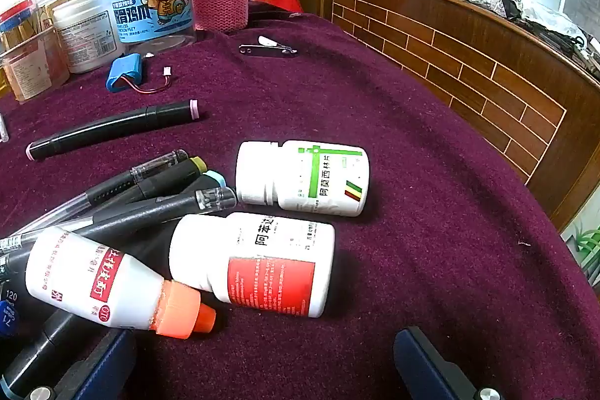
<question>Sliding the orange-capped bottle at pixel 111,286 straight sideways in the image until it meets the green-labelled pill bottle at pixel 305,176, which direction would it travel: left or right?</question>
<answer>Right.</answer>
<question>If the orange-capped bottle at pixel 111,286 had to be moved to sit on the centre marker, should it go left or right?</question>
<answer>Right.</answer>
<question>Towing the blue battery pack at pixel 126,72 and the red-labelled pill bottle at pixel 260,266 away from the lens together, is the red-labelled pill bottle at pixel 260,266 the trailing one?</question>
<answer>Yes.</answer>
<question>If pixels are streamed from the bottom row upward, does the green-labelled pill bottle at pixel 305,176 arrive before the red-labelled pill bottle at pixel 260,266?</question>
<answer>No.</answer>
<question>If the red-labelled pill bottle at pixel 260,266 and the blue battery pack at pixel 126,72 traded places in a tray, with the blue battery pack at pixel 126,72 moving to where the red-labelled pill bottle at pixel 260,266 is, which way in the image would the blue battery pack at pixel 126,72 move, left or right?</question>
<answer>Right.</answer>
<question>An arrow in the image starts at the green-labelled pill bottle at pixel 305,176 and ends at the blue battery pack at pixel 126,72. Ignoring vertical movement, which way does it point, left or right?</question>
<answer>Left.</answer>
